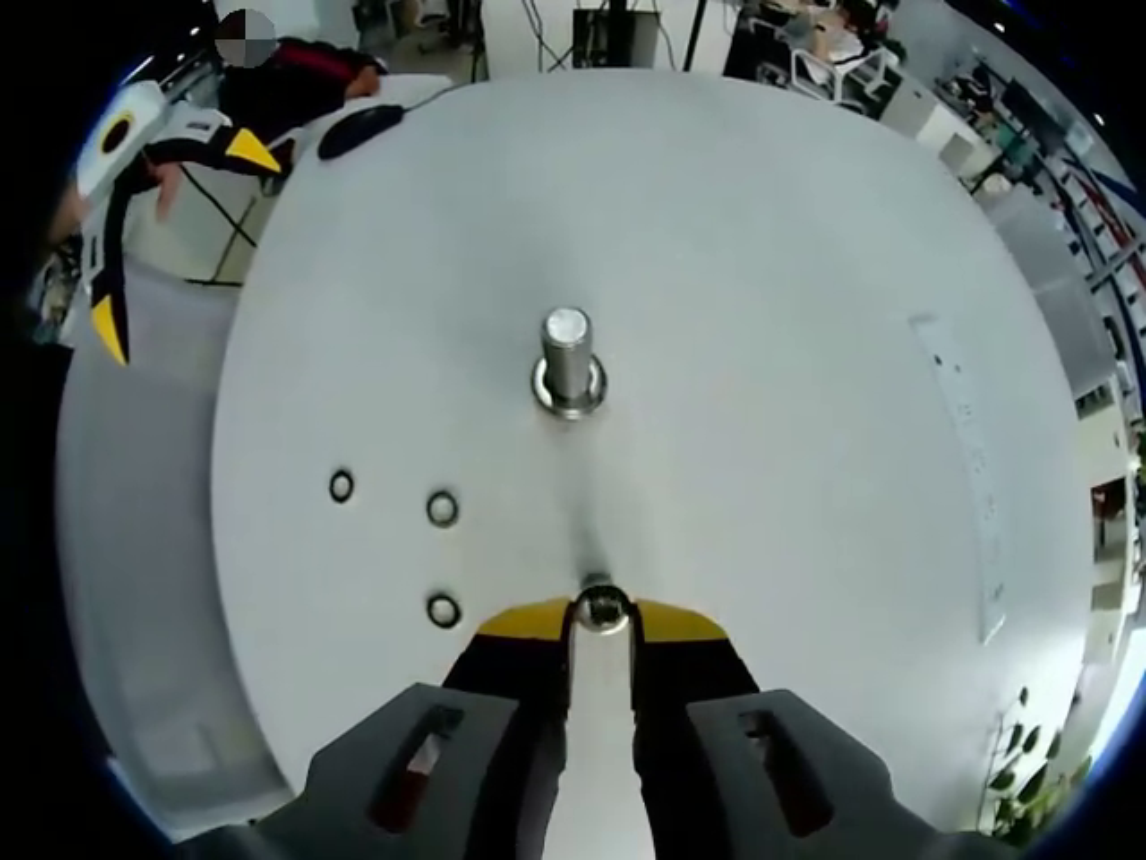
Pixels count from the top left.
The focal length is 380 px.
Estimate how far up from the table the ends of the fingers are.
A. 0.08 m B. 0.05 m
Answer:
B
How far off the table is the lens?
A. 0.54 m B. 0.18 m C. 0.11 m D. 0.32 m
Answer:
B
